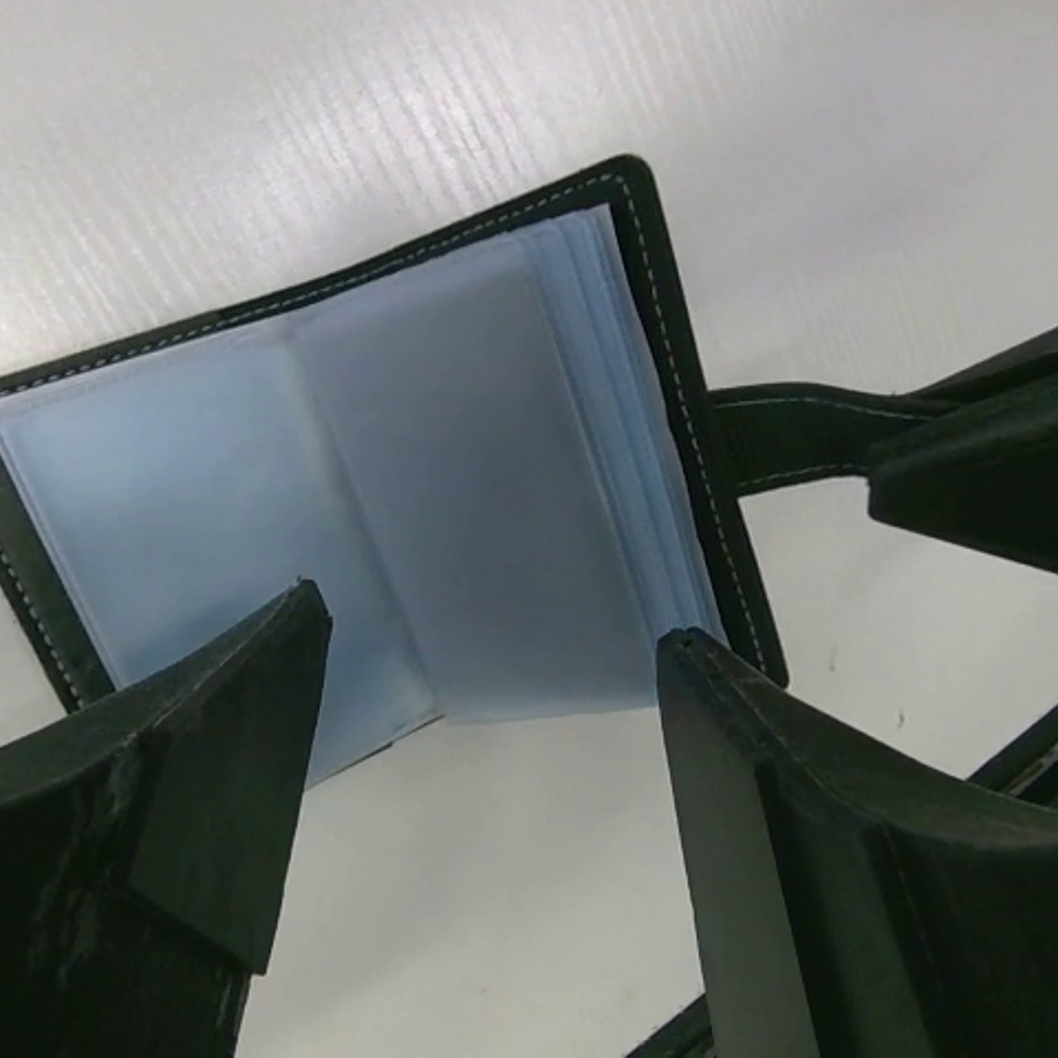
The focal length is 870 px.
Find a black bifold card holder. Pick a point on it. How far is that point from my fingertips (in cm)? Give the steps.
Where the fingertips would meet: at (488, 648), depth: about 14.9 cm
Black bifold card holder: at (455, 430), depth: about 16.3 cm
Forward = object depth - fingertip depth = 16.3 - 14.9 = 1.4 cm
Right of the fingertips: about -0.7 cm
Down from the fingertips: about -3.9 cm
Distance = sqrt(forward^2 + right^2 + down^2) = sqrt(1.4^2 + (-0.7)^2 + (-3.9)^2) = 4.2 cm
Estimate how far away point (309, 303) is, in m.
0.178
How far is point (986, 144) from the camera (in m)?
0.245
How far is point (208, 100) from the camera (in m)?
0.171
